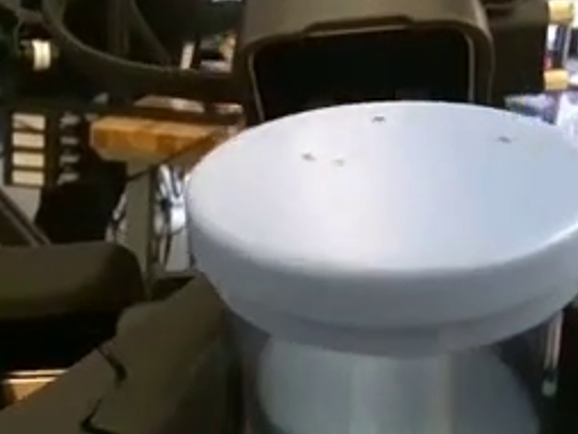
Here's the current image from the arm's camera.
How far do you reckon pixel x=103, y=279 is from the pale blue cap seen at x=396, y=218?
96 mm

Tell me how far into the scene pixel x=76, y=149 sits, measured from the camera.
1692 mm

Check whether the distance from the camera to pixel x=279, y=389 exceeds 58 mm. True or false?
true

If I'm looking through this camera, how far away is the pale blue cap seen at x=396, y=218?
74 mm

